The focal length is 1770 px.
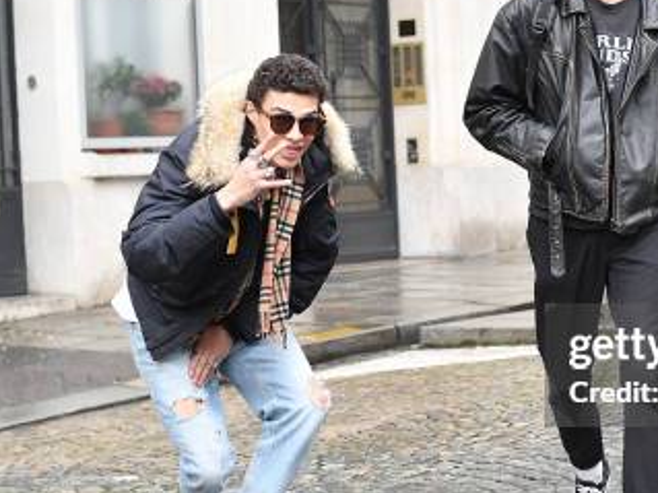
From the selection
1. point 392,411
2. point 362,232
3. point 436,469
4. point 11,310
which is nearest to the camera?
point 436,469

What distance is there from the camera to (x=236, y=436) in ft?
25.2

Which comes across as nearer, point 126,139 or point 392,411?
point 392,411

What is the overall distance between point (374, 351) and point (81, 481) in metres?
3.98

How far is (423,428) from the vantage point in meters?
7.55

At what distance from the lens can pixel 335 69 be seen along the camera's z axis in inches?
639

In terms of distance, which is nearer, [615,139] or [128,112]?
[615,139]

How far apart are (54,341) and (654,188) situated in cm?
730

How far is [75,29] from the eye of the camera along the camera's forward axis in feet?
43.0

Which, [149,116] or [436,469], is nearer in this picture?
[436,469]

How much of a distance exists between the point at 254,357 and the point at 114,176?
8.56m

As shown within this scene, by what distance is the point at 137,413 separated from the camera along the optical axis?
28.9ft

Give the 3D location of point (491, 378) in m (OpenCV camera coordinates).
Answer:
(0.83, 0.67, 8.94)

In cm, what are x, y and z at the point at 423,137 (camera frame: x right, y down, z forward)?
(89, -102, 1653)

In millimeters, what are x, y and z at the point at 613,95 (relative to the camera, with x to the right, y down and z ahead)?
(769, -407, 4740)

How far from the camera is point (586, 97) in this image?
4.75m

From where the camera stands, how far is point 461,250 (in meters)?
16.3

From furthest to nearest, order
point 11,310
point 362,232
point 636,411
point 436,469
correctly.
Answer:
point 362,232 → point 11,310 → point 436,469 → point 636,411

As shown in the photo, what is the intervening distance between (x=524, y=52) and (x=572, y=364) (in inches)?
35.2

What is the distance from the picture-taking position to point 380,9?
54.5 feet

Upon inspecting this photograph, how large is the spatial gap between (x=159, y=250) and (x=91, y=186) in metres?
8.80

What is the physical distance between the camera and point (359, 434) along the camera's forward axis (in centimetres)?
753

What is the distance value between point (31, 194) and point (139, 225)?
8.82m
